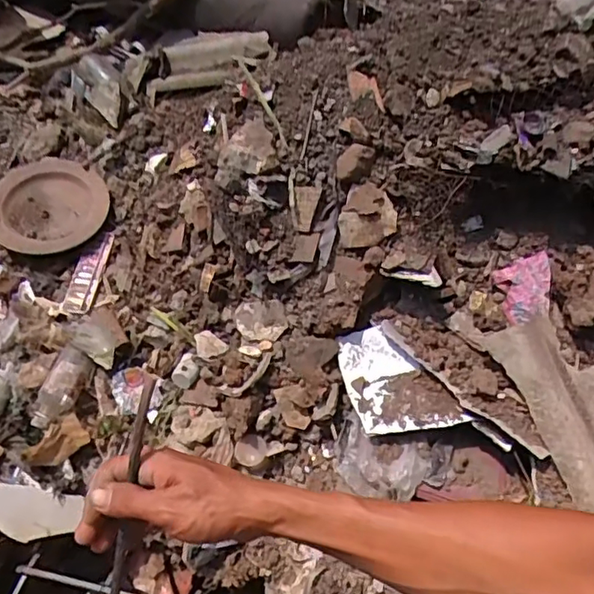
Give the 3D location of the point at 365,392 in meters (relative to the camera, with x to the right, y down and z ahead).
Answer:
(0.093, 0.130, 0.777)

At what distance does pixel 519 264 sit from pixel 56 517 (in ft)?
2.386

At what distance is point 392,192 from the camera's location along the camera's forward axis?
2.550 ft

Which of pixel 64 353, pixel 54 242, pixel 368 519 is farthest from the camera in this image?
pixel 54 242

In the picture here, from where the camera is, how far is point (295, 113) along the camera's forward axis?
83.1 centimetres

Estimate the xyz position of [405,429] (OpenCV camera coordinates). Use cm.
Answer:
(14.1, 17.2, 74.0)

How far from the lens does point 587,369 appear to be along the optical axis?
28.20 inches

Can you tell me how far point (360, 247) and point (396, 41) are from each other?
0.297m

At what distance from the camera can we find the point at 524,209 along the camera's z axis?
771 mm

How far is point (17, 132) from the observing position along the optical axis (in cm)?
111.8

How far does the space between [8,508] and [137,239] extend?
17.20 inches

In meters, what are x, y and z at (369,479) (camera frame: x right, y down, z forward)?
(0.094, 0.237, 0.736)

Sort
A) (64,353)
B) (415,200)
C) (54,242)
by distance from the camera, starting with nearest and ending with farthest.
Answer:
(415,200), (64,353), (54,242)

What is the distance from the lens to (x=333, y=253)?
807 millimetres

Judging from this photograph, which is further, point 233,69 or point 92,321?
point 233,69

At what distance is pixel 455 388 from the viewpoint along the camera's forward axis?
735 millimetres

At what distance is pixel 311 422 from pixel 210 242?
1.020 ft

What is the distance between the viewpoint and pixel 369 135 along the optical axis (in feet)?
2.556

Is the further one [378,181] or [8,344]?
[8,344]

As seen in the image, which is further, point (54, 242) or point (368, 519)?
point (54, 242)

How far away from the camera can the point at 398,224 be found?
2.561 feet

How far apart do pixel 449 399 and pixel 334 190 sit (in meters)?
0.319

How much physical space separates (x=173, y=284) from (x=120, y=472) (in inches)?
19.01
